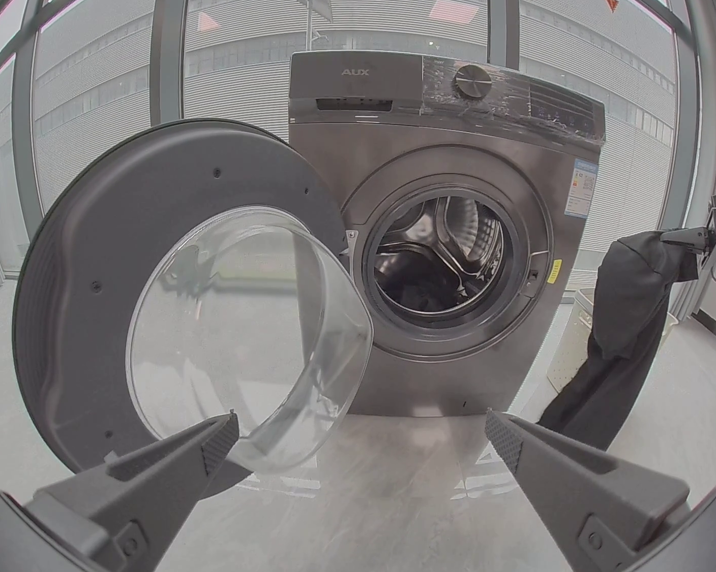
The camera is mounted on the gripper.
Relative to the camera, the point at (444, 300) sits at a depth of 73.7 cm.
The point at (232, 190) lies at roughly 21.4 cm from the camera.
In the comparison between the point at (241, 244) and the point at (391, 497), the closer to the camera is the point at (241, 244).
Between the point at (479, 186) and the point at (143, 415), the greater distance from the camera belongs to the point at (479, 186).
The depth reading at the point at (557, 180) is 39.2 cm.
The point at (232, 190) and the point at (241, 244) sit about 5.2 cm from each other.
